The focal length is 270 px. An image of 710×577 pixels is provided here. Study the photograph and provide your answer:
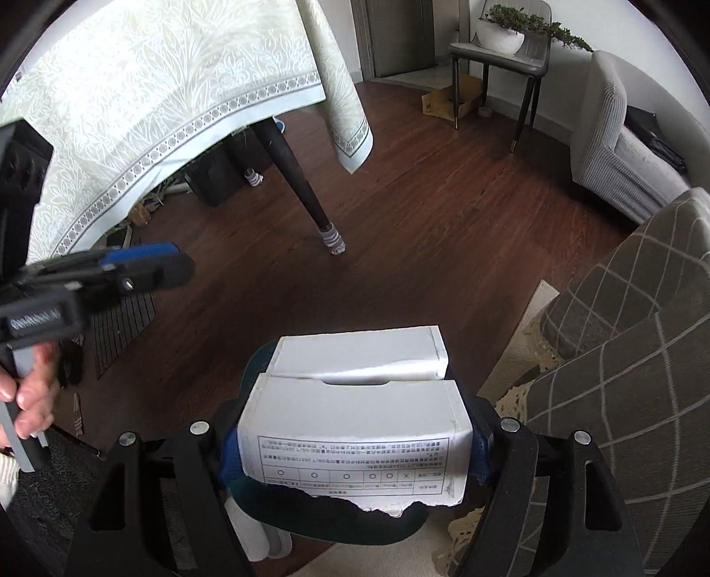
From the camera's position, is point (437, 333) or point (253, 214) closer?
point (437, 333)

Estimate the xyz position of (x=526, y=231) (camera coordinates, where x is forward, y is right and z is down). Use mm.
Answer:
(684, 519, -204)

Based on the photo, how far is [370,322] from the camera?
0.612 meters

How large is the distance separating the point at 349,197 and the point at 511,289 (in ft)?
1.837

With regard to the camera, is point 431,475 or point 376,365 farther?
point 376,365

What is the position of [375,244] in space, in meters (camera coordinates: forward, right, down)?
(0.723, 0.056, -0.149)

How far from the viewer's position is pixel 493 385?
1.632 ft

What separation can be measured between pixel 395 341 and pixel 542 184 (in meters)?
1.070

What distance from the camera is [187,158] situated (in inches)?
10.45

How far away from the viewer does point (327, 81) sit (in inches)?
11.81

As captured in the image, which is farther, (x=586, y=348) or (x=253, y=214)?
(x=253, y=214)

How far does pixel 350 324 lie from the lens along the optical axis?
615 millimetres

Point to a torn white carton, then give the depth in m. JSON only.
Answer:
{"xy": [355, 426], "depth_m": 0.077}

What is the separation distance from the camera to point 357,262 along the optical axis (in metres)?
0.698

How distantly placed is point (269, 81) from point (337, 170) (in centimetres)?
70.7

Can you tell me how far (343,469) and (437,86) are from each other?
210.4 cm

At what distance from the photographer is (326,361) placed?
107mm

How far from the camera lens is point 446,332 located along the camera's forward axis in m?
0.574
